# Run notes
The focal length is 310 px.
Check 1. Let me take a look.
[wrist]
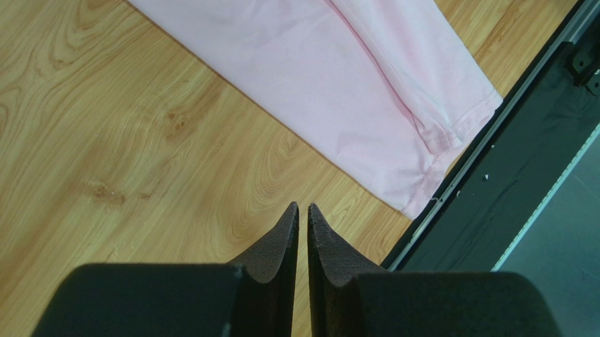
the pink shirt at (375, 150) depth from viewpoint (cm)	33.2
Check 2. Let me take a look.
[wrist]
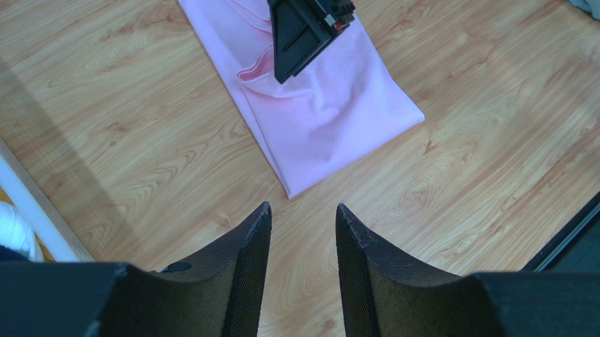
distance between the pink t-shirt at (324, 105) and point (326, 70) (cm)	4.9
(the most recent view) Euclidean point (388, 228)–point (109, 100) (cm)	38.7
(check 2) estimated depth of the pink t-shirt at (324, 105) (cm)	39.1
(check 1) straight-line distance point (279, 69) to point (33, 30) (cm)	19.7
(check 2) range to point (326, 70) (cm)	39.8
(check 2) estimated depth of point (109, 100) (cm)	37.6
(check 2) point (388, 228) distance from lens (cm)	39.1
